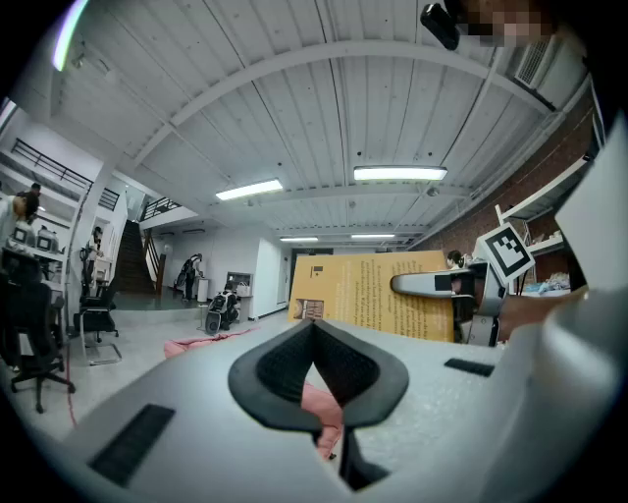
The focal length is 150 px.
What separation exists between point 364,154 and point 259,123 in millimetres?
1410

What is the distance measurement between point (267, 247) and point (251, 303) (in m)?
1.747

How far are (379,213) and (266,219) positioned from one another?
307.6cm

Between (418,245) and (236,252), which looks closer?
(236,252)

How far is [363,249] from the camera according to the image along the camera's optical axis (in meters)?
5.596

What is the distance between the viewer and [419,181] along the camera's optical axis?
2103 millimetres

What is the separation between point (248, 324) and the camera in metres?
3.344

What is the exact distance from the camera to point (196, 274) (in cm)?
401.3

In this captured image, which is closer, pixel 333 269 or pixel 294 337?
pixel 294 337

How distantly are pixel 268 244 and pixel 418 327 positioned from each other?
15.483ft

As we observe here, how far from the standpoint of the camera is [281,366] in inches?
2.69

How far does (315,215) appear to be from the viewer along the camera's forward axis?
3.848 m

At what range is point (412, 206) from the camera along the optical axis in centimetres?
286.9

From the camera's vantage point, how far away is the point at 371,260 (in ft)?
0.709

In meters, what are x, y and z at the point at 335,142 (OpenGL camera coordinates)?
(0.306, 1.345, -1.656)

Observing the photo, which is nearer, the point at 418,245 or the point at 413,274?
the point at 413,274

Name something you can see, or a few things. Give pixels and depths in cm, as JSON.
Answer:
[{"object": "book", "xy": [378, 292], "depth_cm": 19.5}]

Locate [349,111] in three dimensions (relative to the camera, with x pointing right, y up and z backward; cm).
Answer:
(40.8, 144.2, -121.0)
